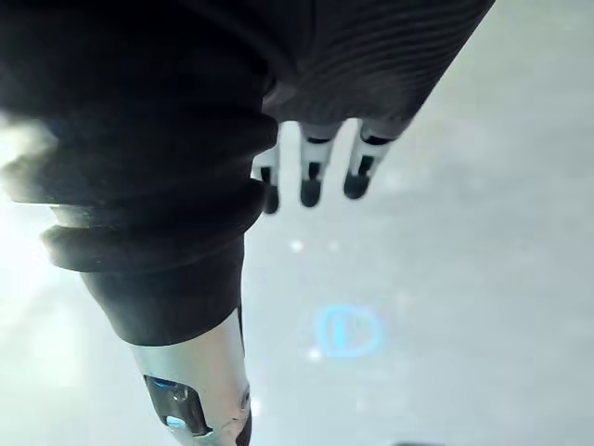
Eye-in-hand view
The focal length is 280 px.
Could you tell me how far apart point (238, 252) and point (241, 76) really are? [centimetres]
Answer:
4.1cm.
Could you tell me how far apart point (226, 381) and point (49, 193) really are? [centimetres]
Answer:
7.3cm.
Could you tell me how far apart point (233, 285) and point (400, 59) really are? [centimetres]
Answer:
7.4cm.
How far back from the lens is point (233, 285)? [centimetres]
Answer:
7.8cm.
